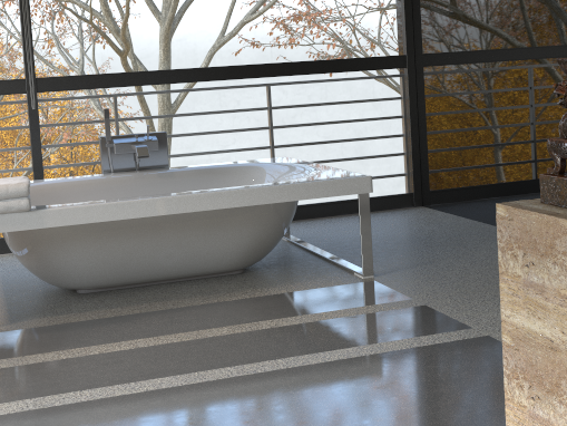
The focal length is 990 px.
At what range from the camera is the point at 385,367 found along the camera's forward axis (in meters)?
3.51

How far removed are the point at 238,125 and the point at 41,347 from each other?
4438mm

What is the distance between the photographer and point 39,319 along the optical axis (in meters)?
4.51

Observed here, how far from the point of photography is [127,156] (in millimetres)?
5836

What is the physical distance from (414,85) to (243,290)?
8.85 ft

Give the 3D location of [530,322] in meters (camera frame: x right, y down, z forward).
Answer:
(0.60, 0.26, 2.42)

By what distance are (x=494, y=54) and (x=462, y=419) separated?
336cm

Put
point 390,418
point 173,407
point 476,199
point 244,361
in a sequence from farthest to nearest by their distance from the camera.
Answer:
point 476,199, point 244,361, point 173,407, point 390,418

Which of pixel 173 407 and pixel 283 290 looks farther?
pixel 283 290

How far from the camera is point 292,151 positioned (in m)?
8.47

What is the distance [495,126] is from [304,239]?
1.34m

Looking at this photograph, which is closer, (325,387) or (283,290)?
(325,387)

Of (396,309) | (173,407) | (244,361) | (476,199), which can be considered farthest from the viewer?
(476,199)

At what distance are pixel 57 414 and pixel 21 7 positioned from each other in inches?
137

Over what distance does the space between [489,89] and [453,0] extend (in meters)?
0.70

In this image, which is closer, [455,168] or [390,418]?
[390,418]

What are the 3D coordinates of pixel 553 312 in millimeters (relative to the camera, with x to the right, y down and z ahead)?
(627, 230, 2316)

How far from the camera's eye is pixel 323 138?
860 cm

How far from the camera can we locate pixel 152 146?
5807mm

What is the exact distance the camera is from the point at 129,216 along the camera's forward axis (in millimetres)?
4501

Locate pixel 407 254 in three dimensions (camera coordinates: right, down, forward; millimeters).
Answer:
(674, 225, 5411)

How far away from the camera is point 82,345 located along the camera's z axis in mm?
4042

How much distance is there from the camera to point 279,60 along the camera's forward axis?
8.34m
